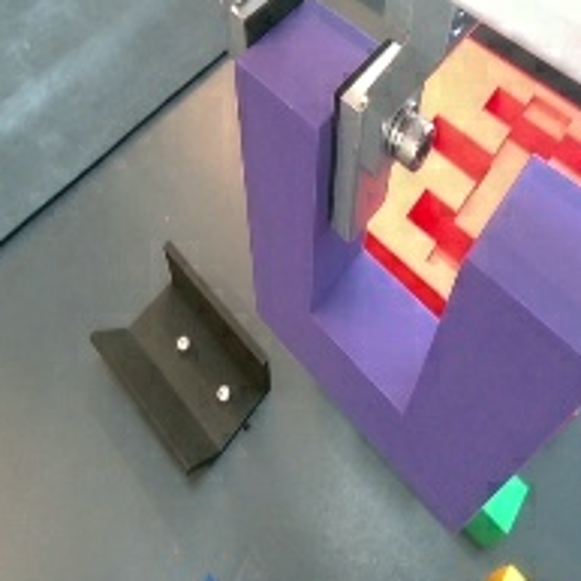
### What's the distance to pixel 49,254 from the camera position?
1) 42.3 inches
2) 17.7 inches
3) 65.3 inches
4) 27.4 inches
2

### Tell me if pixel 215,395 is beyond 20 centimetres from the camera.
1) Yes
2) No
1

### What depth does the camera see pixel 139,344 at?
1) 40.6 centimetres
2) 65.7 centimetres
1

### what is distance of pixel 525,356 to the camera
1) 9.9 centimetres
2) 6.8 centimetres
1

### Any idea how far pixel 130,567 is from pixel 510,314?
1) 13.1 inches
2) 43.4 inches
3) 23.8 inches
1

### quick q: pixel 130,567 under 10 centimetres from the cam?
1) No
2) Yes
1

